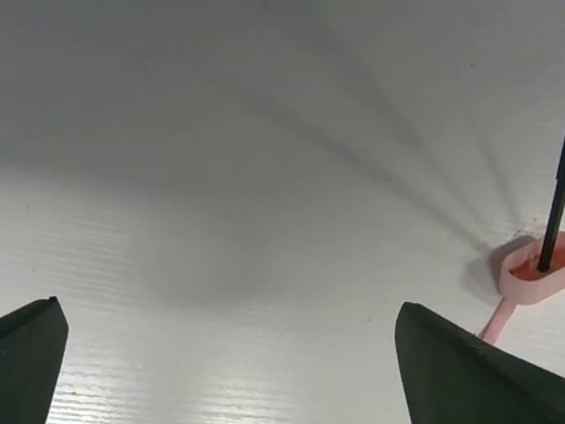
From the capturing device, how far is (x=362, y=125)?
14.29 inches

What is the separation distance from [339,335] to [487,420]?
0.841ft

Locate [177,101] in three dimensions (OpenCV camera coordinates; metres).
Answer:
(-0.064, -0.066, 0.347)

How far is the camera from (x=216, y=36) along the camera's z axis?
355 mm

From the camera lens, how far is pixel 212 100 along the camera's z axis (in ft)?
1.149

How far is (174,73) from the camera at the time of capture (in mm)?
348

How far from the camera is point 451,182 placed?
368 millimetres

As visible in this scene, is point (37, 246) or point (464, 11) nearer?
point (37, 246)

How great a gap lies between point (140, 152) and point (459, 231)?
0.661 feet

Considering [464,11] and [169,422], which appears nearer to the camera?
[169,422]

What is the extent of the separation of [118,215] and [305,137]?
0.121 m

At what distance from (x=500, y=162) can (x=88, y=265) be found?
0.262 m

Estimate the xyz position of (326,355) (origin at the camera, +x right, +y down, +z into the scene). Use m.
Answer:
(0.026, 0.086, 0.344)

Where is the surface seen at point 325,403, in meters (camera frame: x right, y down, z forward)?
(0.025, 0.114, 0.340)

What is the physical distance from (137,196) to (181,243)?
0.125 ft

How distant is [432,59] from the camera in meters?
0.375

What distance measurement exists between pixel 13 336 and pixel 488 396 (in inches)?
3.57

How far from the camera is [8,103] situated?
33.1 cm

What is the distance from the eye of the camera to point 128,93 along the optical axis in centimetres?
34.3

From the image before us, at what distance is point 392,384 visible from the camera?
1.142ft
